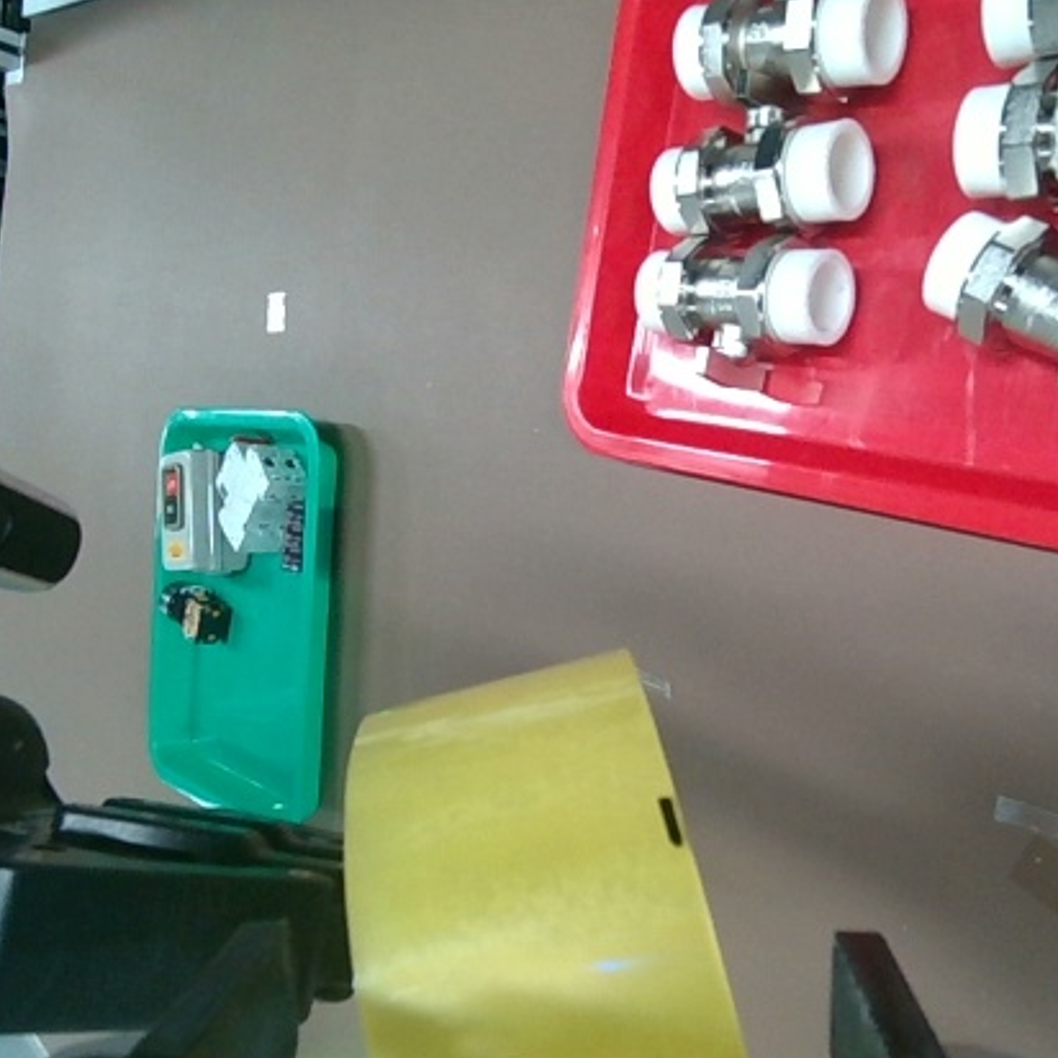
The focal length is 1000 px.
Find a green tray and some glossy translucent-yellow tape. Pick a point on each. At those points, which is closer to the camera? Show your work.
Green tray: at (234, 710), depth: about 83.7 cm
Glossy translucent-yellow tape: at (543, 989), depth: about 13.9 cm
Comparison: 13.9 < 83.7
Closer: glossy translucent-yellow tape
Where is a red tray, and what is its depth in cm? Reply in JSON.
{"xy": [915, 424], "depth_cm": 43.9}
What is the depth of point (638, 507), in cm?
55.0
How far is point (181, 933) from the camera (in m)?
0.186
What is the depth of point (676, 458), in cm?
50.7
